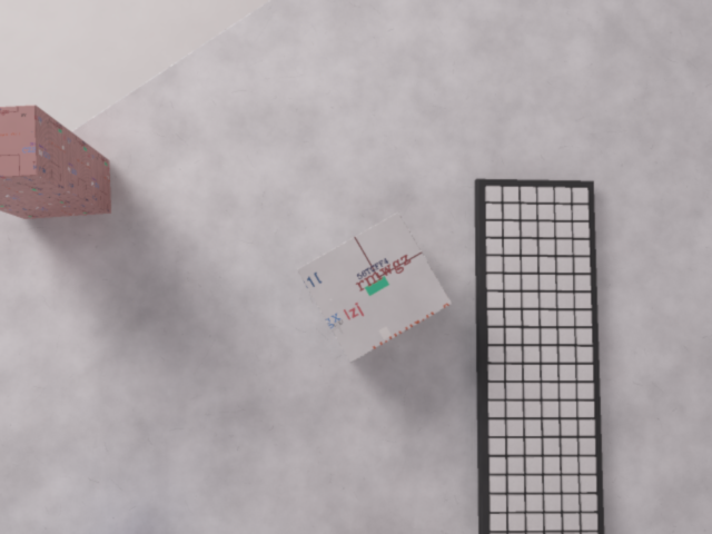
sensor-to-point (507, 412) distance: 63.6 centimeters
sensor-to-point (481, 501) distance: 63.1 centimeters
sensor-to-box @ (49, 168) distance: 50.9 centimeters
sensor-to-point (71, 121) distance: 154.6 centimeters
sensor-to-point (528, 276) distance: 65.0 centimeters
sensor-to-point (125, 87) distance: 156.1 centimeters
how much farther point (110, 25) is than point (6, 272): 93.1 centimeters
